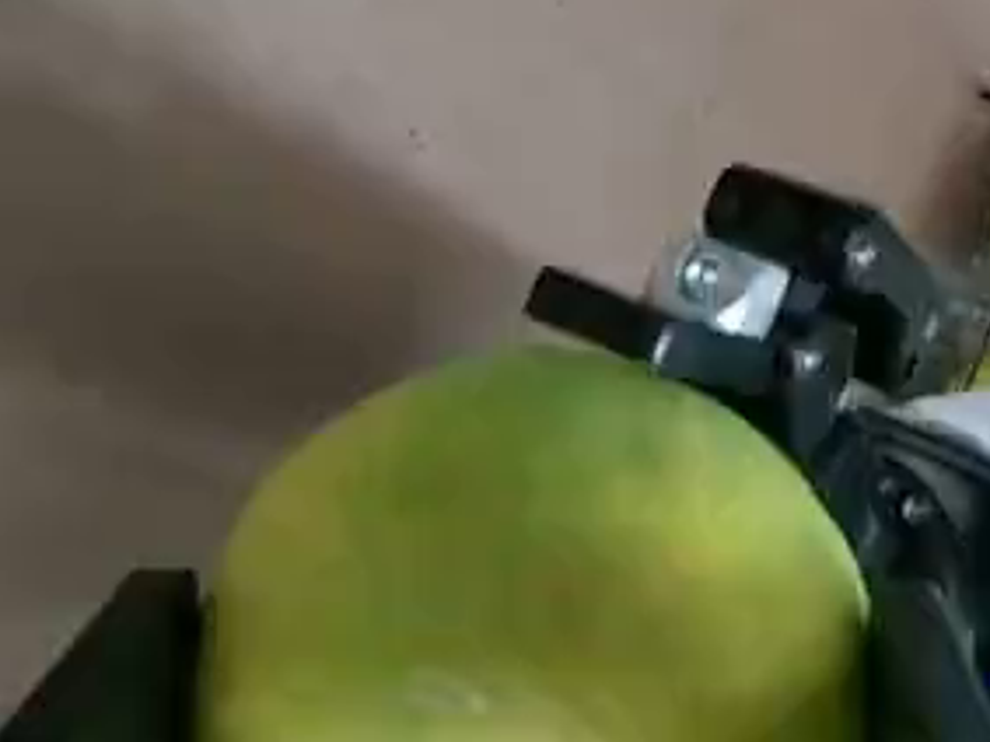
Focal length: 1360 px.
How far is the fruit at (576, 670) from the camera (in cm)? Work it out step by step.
Real size ≈ 6.6 cm
Endpoints: (204, 670), (858, 670)
Apparent size = 858 - 204 = 654 px
Depth = focal length * real size / apparent size = 1360 * 6.6 / 654 = 13.7 cm
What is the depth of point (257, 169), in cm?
48.8
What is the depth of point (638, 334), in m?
0.21
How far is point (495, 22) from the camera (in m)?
0.54
